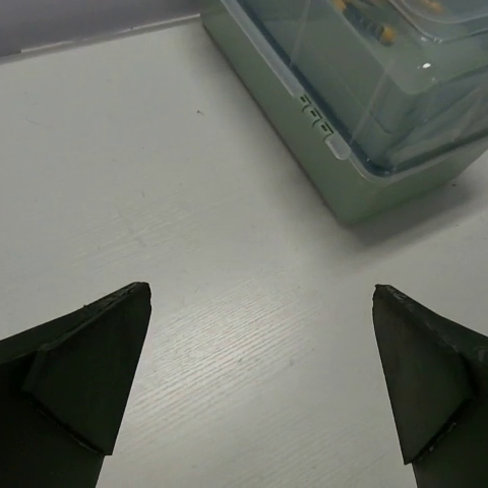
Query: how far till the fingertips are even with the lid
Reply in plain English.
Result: The fingertips would draw level with the lid after a forward move of 27.3 centimetres.
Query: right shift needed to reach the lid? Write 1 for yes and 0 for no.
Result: 1
